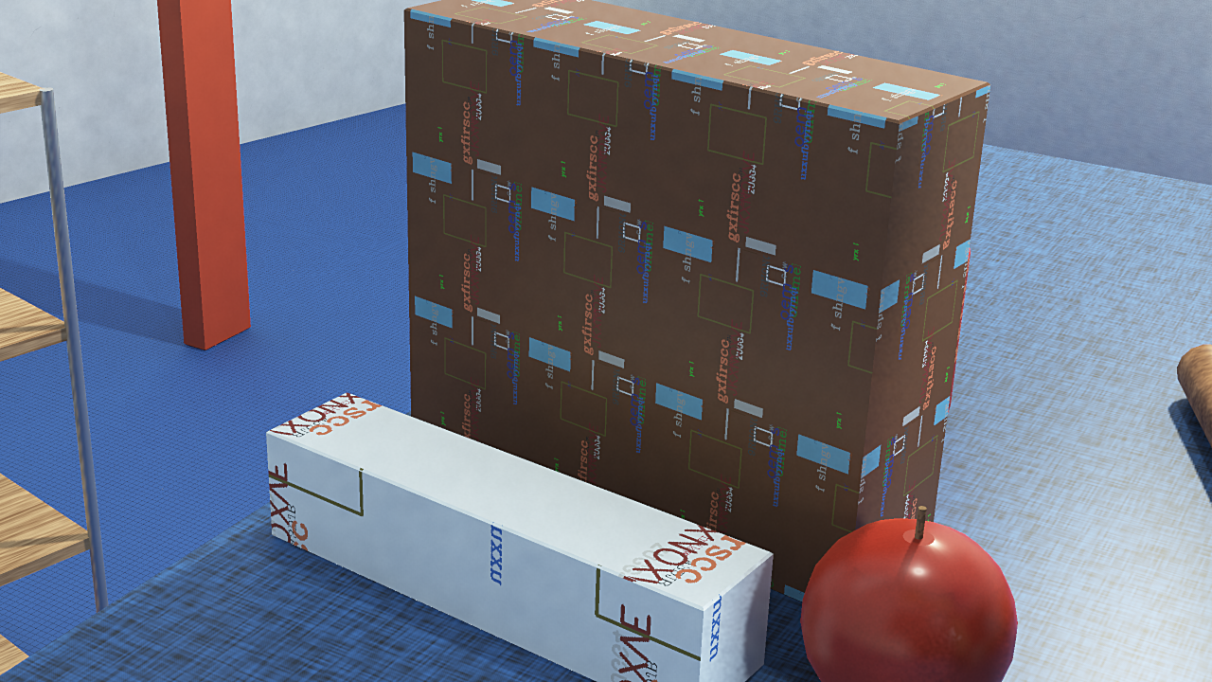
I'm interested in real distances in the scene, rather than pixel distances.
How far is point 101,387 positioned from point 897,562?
2484mm

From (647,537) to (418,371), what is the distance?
16.8 cm

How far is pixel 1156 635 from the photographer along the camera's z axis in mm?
562

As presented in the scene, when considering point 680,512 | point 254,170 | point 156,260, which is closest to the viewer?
point 680,512

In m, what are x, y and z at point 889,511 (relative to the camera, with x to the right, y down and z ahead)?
(0.097, 0.058, 0.567)

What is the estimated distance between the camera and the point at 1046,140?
3.871 meters

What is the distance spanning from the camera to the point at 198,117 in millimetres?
2779

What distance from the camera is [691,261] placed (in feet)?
1.824

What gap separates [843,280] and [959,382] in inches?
9.39

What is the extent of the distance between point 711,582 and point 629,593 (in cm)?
2.5

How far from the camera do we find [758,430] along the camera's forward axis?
1.838ft

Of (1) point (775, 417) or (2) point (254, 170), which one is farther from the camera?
(2) point (254, 170)

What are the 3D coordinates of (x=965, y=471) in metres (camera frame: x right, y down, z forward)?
(0.144, 0.052, 0.664)

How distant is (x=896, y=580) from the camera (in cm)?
48.4

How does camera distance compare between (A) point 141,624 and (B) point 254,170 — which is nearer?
(A) point 141,624

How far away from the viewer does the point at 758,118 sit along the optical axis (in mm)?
521

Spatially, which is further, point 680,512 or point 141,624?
point 680,512

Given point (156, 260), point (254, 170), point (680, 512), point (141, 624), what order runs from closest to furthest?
point (141, 624)
point (680, 512)
point (156, 260)
point (254, 170)

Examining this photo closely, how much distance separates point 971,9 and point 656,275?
3.526 m

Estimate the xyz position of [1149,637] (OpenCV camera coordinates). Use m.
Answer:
(0.184, 0.100, 0.560)

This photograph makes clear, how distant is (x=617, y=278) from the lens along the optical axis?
1.899 ft

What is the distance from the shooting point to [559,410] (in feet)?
2.024

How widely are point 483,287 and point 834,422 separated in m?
0.153
